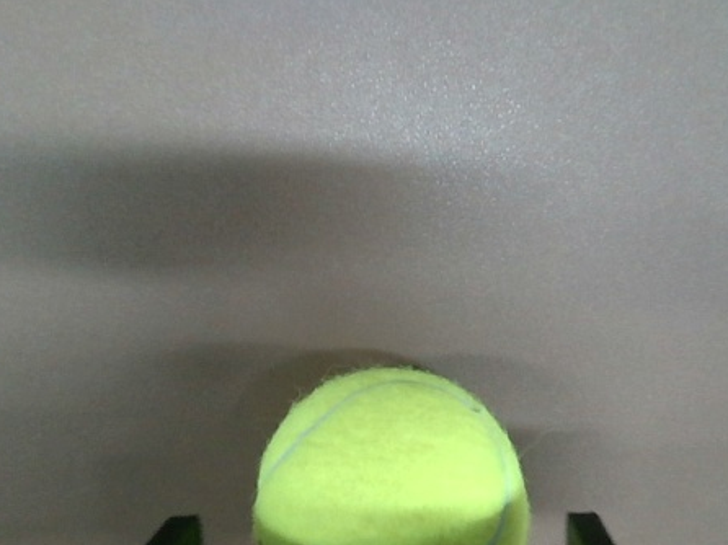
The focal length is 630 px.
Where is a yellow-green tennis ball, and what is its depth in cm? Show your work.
Location: (392, 508)
Edges: (253, 512), (528, 512)
Span in pixels = 528 − 253 = 275 px
Physical span ≈ 6.3 cm
Depth = focal length × physical span / span in pixels = 630 × 6.3 / 275 = 14.4 cm
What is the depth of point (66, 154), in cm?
16.0
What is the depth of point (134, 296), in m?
0.17
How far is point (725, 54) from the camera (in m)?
0.17
